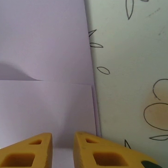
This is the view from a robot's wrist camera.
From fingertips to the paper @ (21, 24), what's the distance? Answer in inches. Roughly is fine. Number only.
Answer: 3
